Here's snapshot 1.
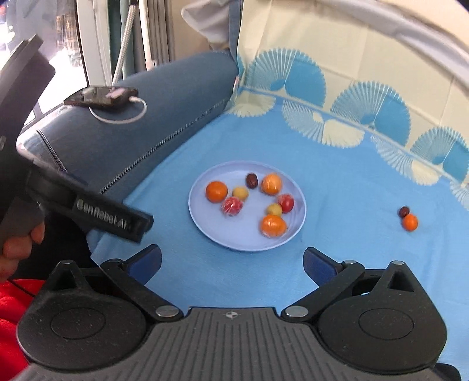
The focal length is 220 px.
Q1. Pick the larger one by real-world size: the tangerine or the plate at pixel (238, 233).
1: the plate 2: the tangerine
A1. 1

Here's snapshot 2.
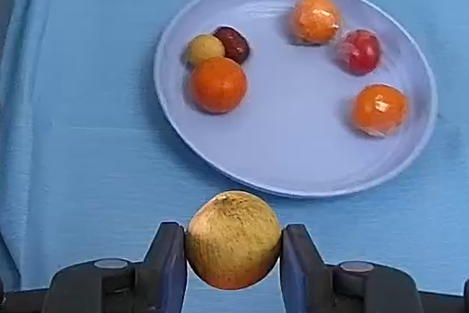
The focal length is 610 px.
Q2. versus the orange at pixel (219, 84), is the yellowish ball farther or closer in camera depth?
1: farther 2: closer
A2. 2

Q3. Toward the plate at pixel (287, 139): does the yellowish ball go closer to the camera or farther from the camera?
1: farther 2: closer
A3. 1

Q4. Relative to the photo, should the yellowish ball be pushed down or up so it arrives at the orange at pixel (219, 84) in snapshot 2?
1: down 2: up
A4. 2

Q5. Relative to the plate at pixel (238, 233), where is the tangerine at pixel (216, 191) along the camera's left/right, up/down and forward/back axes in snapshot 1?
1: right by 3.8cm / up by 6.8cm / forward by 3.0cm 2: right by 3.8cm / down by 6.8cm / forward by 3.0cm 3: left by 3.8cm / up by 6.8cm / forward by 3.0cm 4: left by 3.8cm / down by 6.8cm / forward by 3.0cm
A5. 3

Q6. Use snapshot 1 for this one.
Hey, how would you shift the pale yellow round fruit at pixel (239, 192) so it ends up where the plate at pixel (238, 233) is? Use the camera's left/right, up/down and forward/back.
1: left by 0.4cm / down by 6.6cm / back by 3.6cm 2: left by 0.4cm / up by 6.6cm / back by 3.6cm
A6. 1

